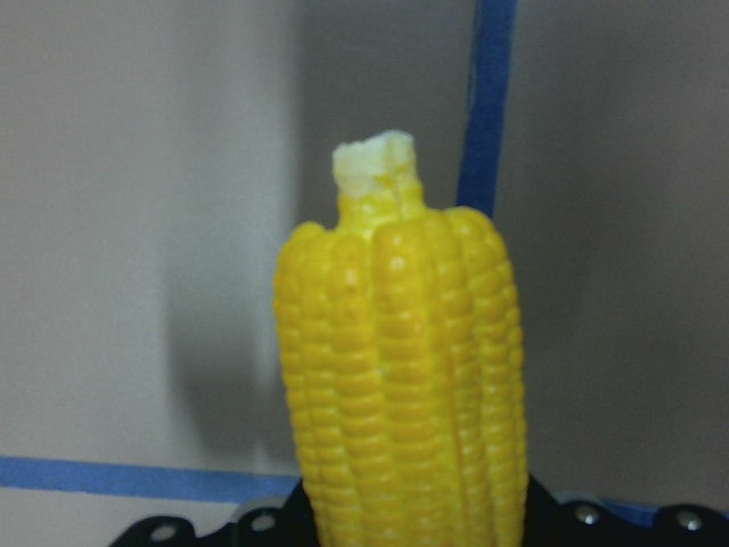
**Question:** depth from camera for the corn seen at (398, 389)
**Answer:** 0.093m or so.

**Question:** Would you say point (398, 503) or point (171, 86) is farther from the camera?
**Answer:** Looks like point (171, 86).

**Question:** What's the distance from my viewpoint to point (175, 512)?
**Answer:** Looks like 0.169m.

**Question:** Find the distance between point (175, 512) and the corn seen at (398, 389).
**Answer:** The distance is about 0.116m.

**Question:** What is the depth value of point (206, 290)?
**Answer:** The depth is 0.156m.

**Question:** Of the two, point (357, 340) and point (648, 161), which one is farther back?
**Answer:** Point (648, 161), it's more distant.

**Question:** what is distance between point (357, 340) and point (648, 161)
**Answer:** Roughly 0.102m in a straight line.

